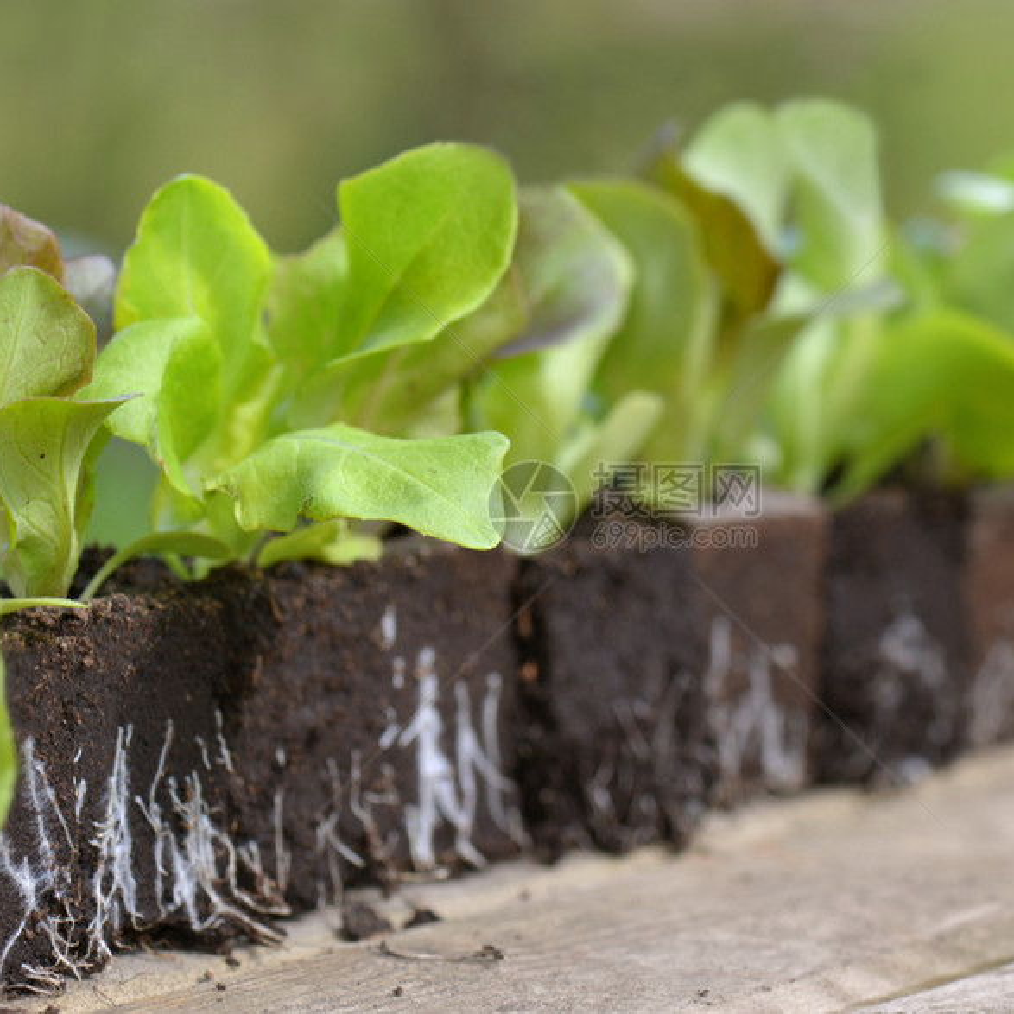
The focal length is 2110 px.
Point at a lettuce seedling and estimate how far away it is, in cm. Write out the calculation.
Location: (306, 360)
Opposite edges: (133, 550), (496, 156)
Size in pixels = sqrt((496 - 133)^2 + (550 - 156)^2) = 536 px
Physical size: about 6.1 cm
Depth = focal length * physical size / size in pixels = 2110 * 6.1 / 536 = 24.0 cm
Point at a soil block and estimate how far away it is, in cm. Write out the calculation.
Location: (373, 716)
Opposite edges: (339, 899), (408, 539)
Size in pixels = sqrt((408 - 339)^2 + (899 - 539)^2) = 367 px
Physical size: about 4.4 cm
Depth = focal length * physical size / size in pixels = 2110 * 4.4 / 367 = 25.3 cm
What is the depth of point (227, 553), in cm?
24.3
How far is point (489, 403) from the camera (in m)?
0.27
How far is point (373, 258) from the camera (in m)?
0.24
